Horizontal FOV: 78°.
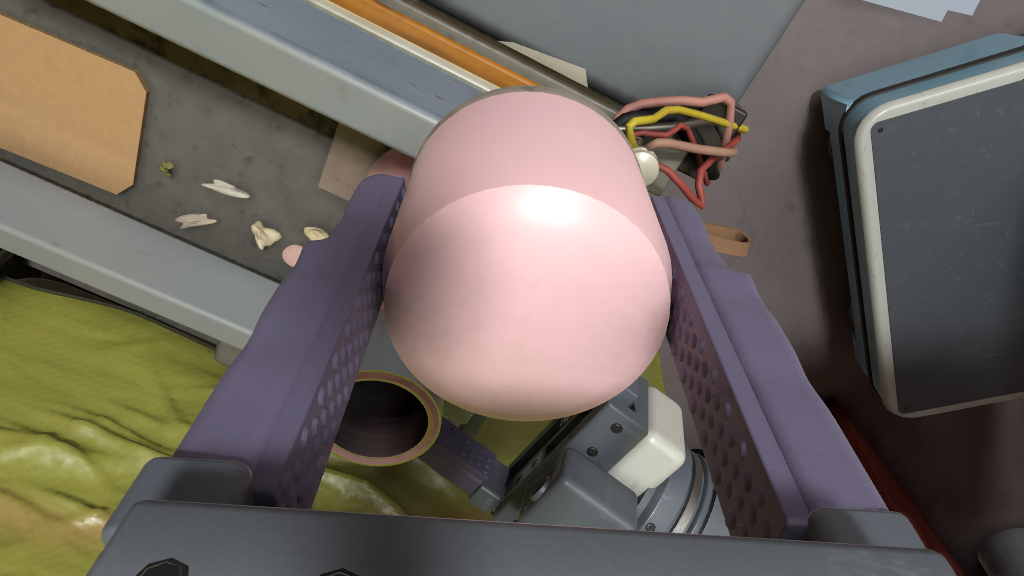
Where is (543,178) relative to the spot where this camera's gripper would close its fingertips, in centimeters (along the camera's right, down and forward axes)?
(0.2, -0.1, -5.3)

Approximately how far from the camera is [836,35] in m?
1.01

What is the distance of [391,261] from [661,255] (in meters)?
0.05

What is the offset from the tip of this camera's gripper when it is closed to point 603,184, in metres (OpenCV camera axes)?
(0.013, 0.000, -0.049)

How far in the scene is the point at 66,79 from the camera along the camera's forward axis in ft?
1.22

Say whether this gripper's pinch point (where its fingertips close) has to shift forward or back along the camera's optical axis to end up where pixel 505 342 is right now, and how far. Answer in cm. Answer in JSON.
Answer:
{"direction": "back", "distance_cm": 4.2}

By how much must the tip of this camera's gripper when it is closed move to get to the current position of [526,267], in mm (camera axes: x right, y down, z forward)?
(-1, 15, -51)

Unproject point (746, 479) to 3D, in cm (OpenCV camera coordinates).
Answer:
(3.3, 2.7, 9.0)

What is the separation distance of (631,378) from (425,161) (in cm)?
6.6

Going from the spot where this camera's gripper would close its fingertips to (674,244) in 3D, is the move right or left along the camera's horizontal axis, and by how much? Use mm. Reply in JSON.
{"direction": "right", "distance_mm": 32}

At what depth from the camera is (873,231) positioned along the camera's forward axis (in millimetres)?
931

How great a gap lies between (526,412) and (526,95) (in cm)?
7.4

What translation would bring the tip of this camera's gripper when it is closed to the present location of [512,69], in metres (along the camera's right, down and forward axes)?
(-0.003, -0.097, 0.170)

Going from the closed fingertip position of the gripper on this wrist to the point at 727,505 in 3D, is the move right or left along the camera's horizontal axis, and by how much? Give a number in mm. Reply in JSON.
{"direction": "right", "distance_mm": 30}

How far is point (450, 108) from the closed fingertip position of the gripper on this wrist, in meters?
0.11

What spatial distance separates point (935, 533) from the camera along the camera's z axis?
4.735ft

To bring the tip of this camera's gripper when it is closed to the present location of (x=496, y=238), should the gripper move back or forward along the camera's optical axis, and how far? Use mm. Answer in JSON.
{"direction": "back", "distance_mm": 54}

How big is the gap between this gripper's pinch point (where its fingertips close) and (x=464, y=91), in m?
0.13

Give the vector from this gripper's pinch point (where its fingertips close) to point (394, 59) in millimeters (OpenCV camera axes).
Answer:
(-53, -78, 102)

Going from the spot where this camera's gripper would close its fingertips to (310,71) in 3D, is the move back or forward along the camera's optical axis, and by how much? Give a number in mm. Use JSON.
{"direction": "forward", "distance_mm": 80}
